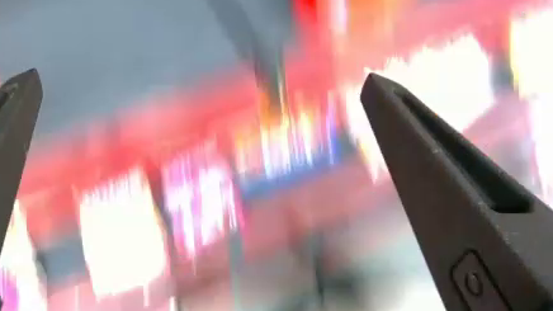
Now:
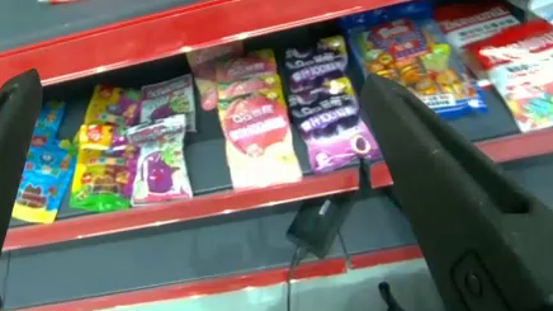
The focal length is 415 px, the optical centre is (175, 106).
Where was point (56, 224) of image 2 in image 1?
out of view
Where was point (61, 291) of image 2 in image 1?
out of view
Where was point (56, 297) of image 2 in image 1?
out of view
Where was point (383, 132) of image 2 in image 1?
on the gripper
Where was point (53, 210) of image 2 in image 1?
out of view
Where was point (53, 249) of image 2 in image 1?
out of view
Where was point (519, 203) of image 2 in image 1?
on the gripper
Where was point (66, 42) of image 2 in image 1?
out of view
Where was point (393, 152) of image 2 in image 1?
on the gripper
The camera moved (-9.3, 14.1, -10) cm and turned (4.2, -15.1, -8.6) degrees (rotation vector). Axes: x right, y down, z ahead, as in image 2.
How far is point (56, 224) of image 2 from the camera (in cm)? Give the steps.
Match in image 1: out of view, so can't triangulate
Estimated depth ≈ 72.0 cm
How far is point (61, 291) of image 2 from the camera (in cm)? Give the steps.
Match in image 1: out of view, so can't triangulate
Estimated depth ≈ 103.5 cm
